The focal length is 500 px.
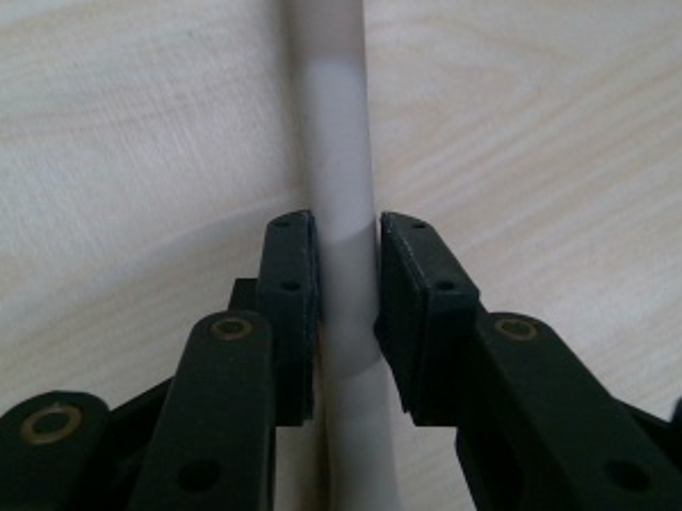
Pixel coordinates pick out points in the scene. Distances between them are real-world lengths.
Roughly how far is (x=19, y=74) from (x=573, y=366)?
127 mm

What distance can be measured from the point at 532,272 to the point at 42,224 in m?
0.117

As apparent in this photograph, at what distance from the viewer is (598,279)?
130 mm

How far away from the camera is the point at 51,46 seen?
0.111 meters

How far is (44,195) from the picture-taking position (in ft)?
0.354

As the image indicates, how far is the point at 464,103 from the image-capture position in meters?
0.129

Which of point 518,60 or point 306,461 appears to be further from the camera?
point 518,60

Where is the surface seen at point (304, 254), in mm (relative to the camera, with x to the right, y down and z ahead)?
(-6, 0, 87)

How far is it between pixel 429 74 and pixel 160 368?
0.320 feet

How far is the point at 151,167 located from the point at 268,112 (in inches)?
1.20

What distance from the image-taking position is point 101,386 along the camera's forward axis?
0.349ft

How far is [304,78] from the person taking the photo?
9.7 cm

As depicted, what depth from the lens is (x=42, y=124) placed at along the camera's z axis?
10.9cm

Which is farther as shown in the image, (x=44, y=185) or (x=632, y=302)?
(x=632, y=302)

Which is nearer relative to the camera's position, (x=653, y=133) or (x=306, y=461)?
(x=306, y=461)

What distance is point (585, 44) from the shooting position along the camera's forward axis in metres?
0.137

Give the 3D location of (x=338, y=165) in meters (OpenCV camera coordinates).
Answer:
(-0.001, -0.017, 0.096)

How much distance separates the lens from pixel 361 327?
9.8 centimetres

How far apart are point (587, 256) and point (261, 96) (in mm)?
92

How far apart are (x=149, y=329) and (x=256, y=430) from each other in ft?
0.207

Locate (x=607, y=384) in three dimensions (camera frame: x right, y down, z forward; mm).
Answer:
(67, 32, 128)
